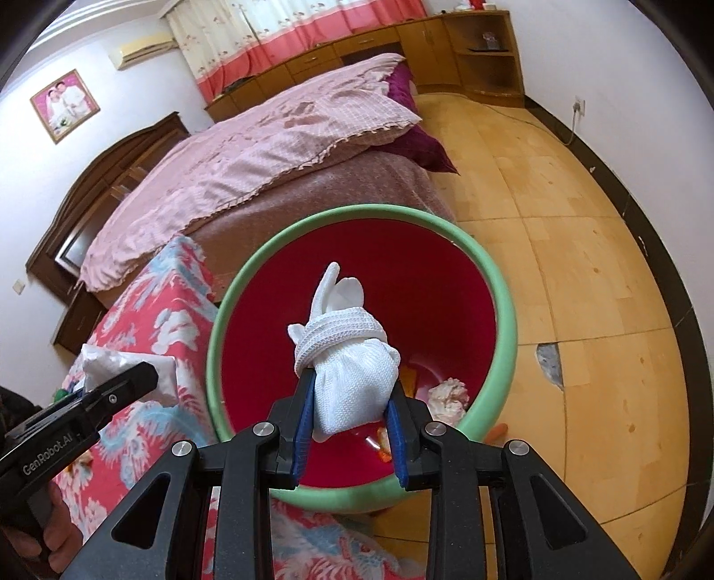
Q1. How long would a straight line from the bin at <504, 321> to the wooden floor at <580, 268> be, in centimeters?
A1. about 81.9 cm

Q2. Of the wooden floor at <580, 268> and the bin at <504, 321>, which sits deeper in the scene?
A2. the wooden floor

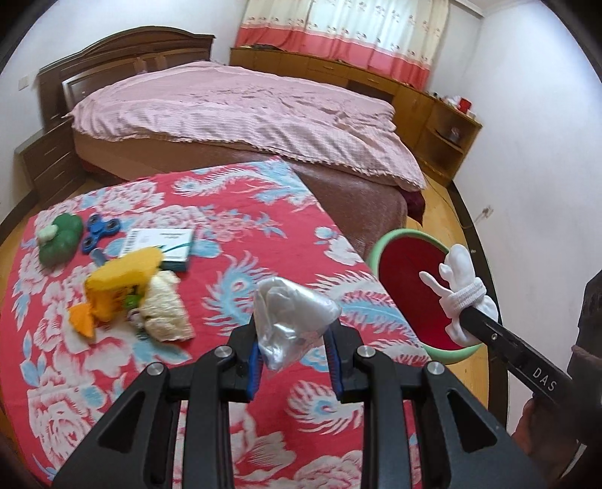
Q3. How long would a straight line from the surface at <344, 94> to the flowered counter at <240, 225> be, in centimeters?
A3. about 173.0 cm

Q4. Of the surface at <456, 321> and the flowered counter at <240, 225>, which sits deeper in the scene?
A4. the flowered counter at <240, 225>

